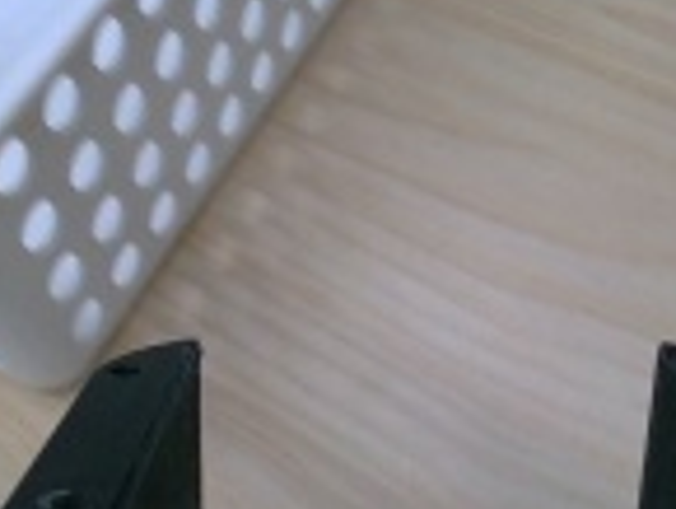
Depth to the surface at [184, 81], please. Answer: 19.7 centimetres
Give me the range from the camera to the basket at [39, 221]. Answer: 16.7 centimetres
depth from camera for the surface at [300, 464] Answer: 18.8 centimetres
Camera distance of the surface at [30, 226]? Answer: 16.5 centimetres
The surface at [468, 273] closer than the surface at [431, 77]? Answer yes or no. Answer: Yes
Between the surface at [519, 422] and the basket at [39, 221], how far is it? Answer: 9.3 centimetres
